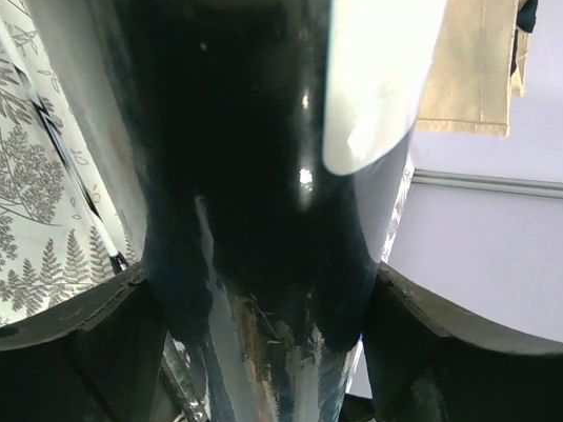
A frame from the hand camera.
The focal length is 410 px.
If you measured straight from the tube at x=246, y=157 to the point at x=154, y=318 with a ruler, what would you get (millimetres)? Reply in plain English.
The direct distance between the tube at x=246, y=157 and the point at x=154, y=318 works out to 69 millimetres.
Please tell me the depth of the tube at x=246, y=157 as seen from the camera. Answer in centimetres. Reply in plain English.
The camera sees the tube at x=246, y=157 at a depth of 6.5 centimetres.
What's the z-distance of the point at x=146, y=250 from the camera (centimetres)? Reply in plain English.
Measured from the camera, the point at x=146, y=250 is 9.0 centimetres away.
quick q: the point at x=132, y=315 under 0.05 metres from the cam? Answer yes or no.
no
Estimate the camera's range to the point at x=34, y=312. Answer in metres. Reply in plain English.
The z-distance from the camera to the point at x=34, y=312 is 0.294 metres.
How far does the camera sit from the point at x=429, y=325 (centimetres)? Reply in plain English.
The camera sees the point at x=429, y=325 at a depth of 8.0 centimetres.
